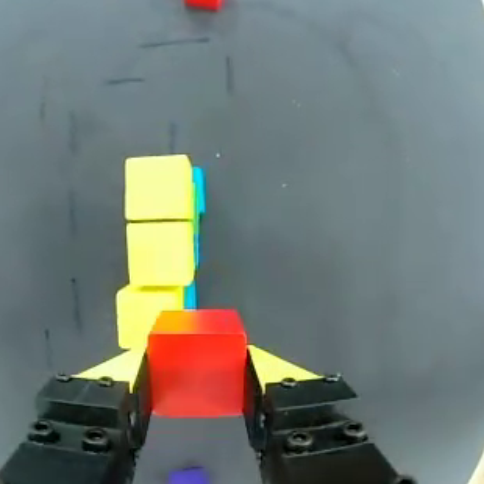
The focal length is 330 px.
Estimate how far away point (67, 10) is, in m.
0.256
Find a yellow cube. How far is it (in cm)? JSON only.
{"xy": [158, 180], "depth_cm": 15.7}
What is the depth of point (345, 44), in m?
0.237
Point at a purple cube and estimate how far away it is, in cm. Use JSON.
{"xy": [189, 483], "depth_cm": 22.1}
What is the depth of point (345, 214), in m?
0.236
